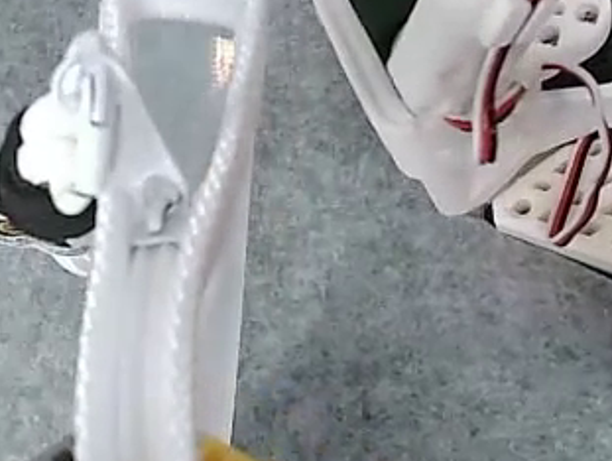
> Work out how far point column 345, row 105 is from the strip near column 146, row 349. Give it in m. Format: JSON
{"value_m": 0.185}
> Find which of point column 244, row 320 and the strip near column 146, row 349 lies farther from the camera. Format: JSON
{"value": "point column 244, row 320"}
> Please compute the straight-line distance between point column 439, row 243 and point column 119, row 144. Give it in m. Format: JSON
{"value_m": 0.165}
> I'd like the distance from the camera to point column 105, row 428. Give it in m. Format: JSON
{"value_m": 0.110}
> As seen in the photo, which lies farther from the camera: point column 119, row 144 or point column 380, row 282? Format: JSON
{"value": "point column 380, row 282"}
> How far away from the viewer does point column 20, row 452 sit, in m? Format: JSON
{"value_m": 0.297}
